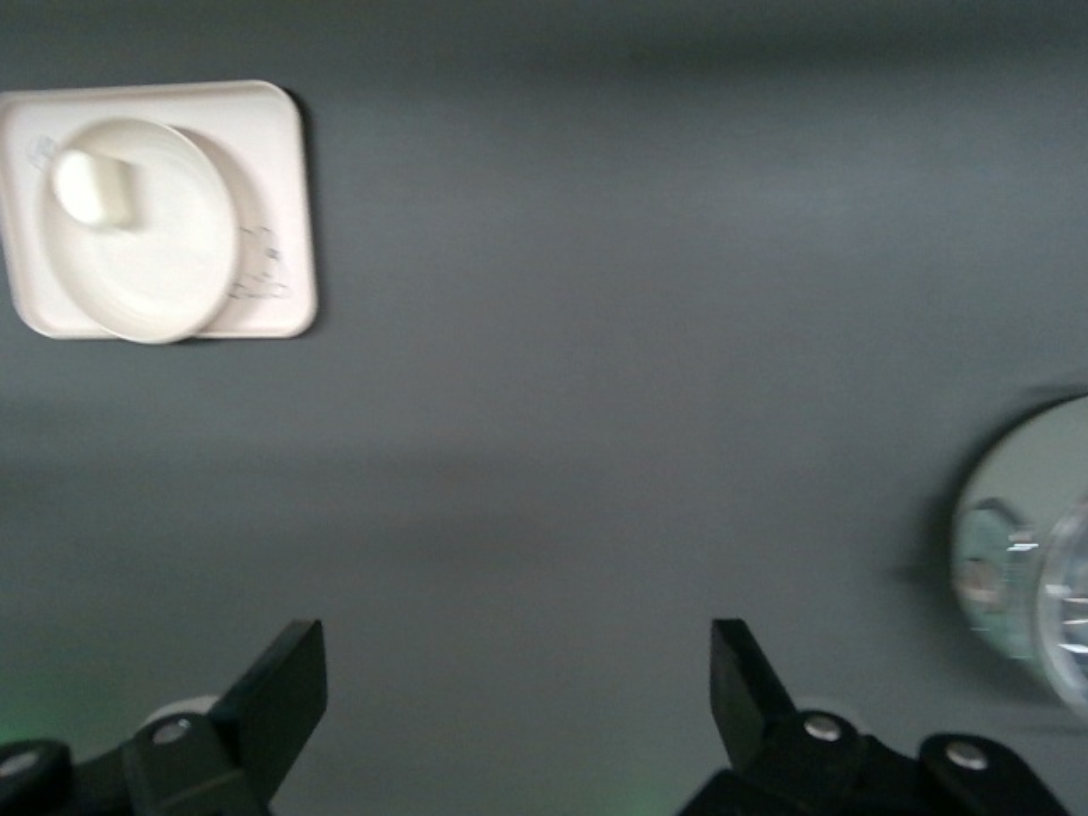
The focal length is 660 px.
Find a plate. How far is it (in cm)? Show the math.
Location: (148, 279)
Opposite edges: (141, 119), (141, 340)
Apparent span = 340 - 119 = 221 px
Real span ≈ 19.8 cm
Depth = focal length × real span / apparent span = 660 × 19.8 / 221 = 59.1 cm
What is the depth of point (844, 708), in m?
0.62
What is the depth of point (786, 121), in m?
0.52
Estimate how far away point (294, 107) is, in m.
0.56
